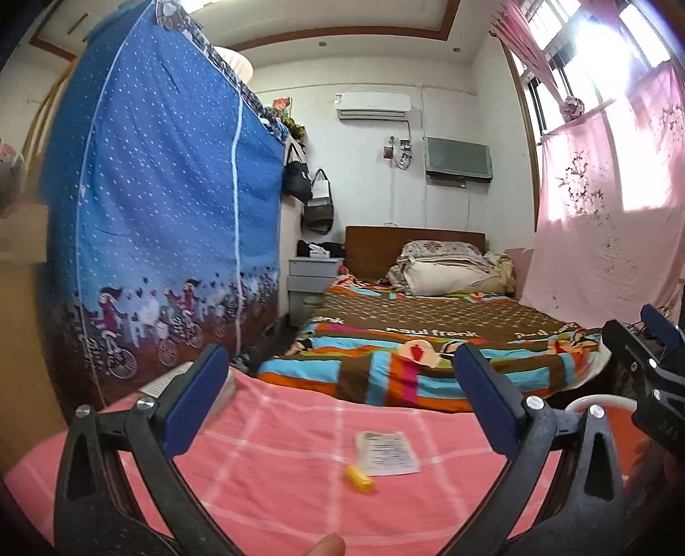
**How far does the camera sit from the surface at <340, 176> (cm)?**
255.4 cm

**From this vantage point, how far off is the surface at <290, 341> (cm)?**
194.5 cm

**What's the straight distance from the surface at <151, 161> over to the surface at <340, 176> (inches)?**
84.4 in

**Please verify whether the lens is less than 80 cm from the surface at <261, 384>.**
yep

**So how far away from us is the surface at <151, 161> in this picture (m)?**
0.596 m

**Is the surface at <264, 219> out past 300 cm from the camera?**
nope

